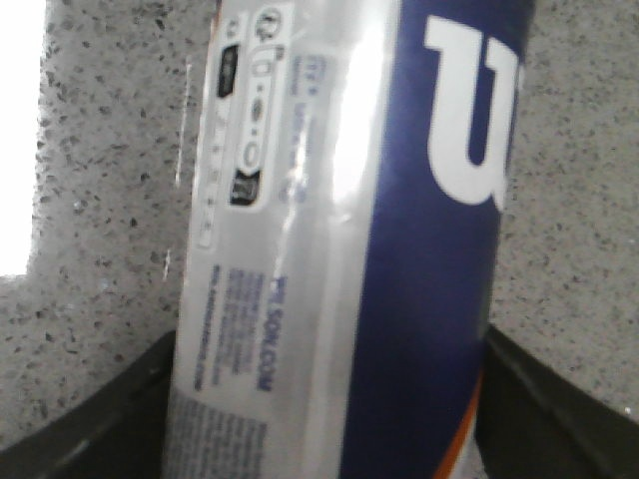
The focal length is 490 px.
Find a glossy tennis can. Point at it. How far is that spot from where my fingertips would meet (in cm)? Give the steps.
Where the fingertips would meet: pixel (328, 362), depth ≈ 11.7 cm
Glossy tennis can: pixel (355, 124), depth ≈ 6.9 cm
Forward = object depth - fingertip depth = 6.9 - 11.7 = -4.8 cm
Right of the fingertips ≈ 0.3 cm
Down from the fingertips ≈ -4.7 cm
Total distance = √(forward² + right² + down²) = √((-4.8)² + 0.3² + (-4.7)²) = 6.7 cm
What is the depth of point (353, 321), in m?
0.070
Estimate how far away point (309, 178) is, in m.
0.069
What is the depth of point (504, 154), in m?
0.083
